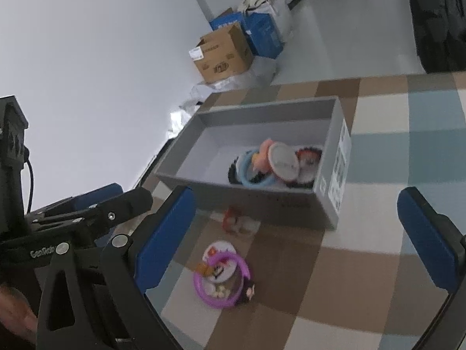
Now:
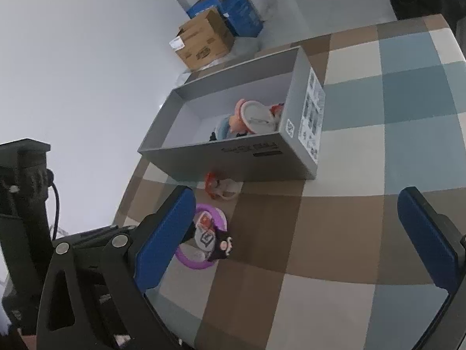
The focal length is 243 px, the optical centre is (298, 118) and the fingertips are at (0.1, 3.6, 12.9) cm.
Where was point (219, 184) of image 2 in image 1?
[236, 221]
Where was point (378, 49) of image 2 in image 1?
[407, 103]
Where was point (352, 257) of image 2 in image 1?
[363, 308]
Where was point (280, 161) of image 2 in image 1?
[305, 212]
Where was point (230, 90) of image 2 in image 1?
[257, 125]
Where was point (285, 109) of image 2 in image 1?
[320, 167]
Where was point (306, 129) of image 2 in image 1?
[334, 184]
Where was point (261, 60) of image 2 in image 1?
[296, 104]
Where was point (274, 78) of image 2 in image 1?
[304, 123]
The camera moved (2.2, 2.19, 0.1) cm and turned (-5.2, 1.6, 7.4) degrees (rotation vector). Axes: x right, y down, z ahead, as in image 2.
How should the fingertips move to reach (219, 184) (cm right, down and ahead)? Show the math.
In image 1: (236, 221)
Lens distortion: large, but it mostly cancels out here
Without the rotation = (236, 221) rotated by (5.2, -1.6, -7.4) degrees = (243, 204)
Disparity in x = 243 - 219 = 24 px
Pixels from centre = 243 - 298 = -55 px
Depth = (focal length * move right - pixels from centre * move ahead) / disparity = (243 * 2.2 - (-55) * 0.1) / 24 = (534.6 - (-5.5)) / 24 = 540.1 / 24 = 22.5 cm
Right of the camera: about -7.8 cm
Down from the camera: about 6.5 cm
Offset = (right, down, depth) - fingertips = (-7.8, 6.5, 22.5) - (0.1, 3.6, 12.9) = (-7.9, 2.9, 9.6) cm
Between the fingers? no
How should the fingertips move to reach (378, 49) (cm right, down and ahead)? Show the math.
In image 1: (407, 103)
Lens distortion: too large to triangulate
Depth: about 25.6 cm
Right of the camera: about 9.0 cm
Down from the camera: about -7.7 cm
Offset = (right, down, depth) - fingertips = (9.0, -7.7, 25.6) - (0.1, 3.6, 12.9) = (8.9, -11.3, 12.7) cm
Between the fingers? no
